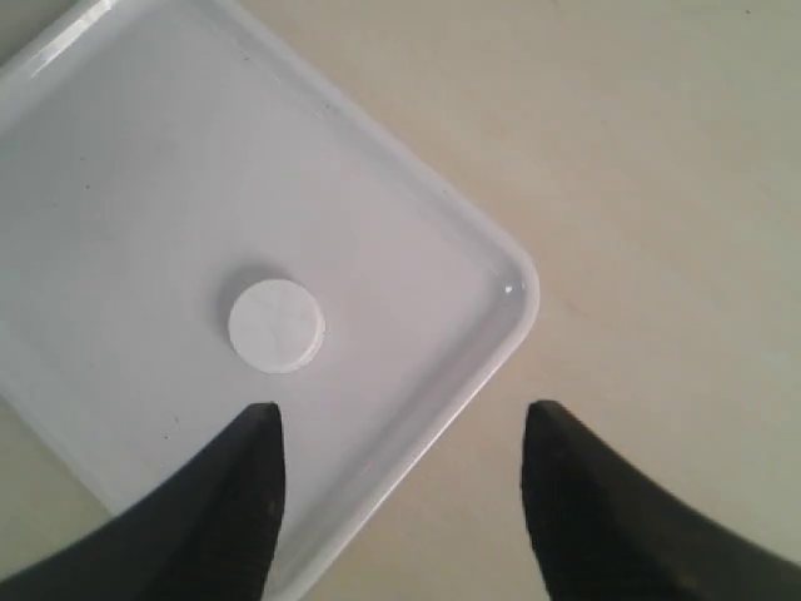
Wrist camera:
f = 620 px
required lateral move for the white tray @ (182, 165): Left
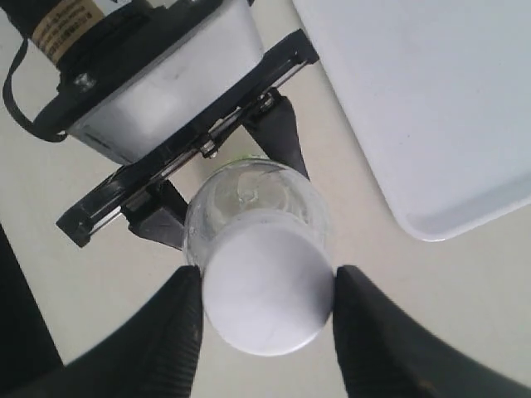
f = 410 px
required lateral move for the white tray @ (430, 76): Right
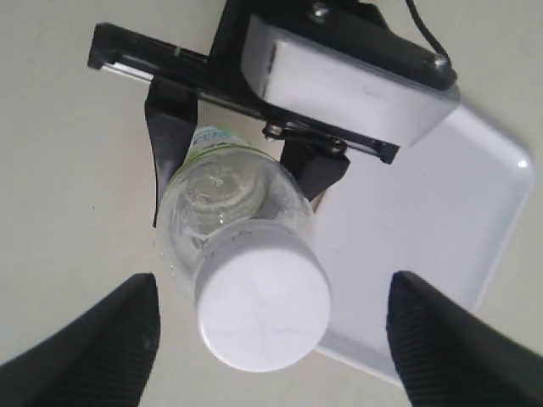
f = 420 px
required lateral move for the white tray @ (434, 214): Right
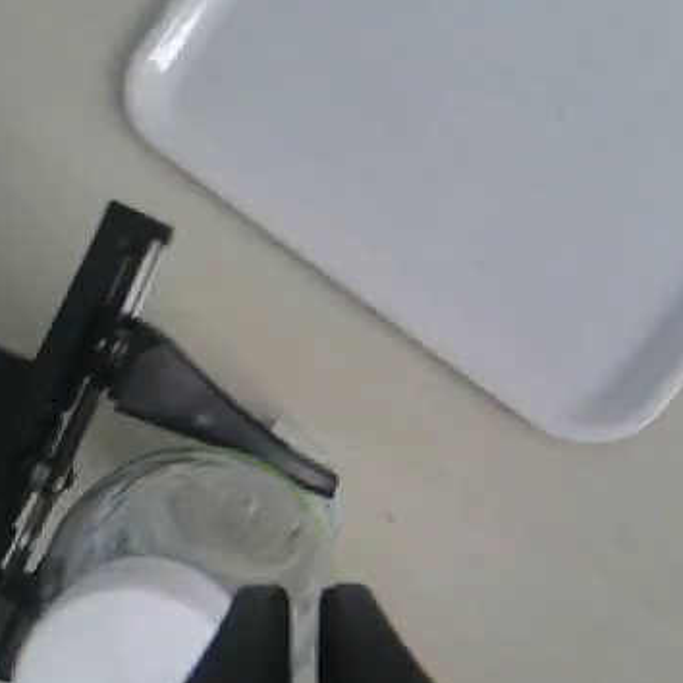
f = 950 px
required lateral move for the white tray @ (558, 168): Right
